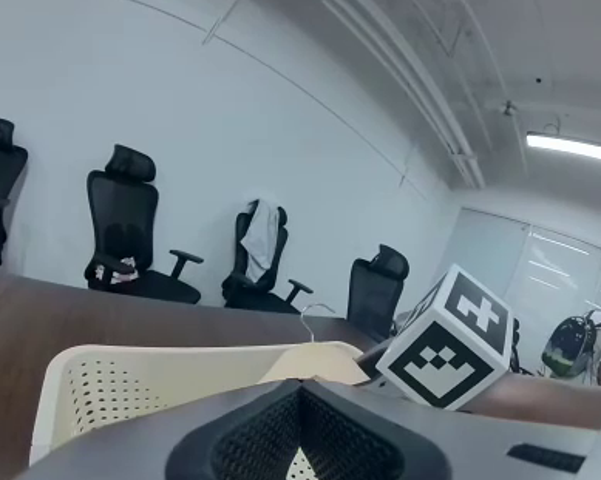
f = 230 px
* **farther-by the surface at <339, 64> vs the surface at <175, 169>:** 0.45 meters.
* **the surface at <334, 360> observed depth:** 0.25 meters.
* **the surface at <186, 226> z distance from camera:** 1.59 meters.
* **the surface at <274, 162> z-depth:** 1.84 meters.
* **point-to-point distance the surface at <274, 162>–the surface at <181, 244>:** 0.96 meters.
* **the surface at <186, 226> → the surface at <176, 243> length:** 0.14 meters.
* **the surface at <176, 243> camera depth:** 1.58 meters.
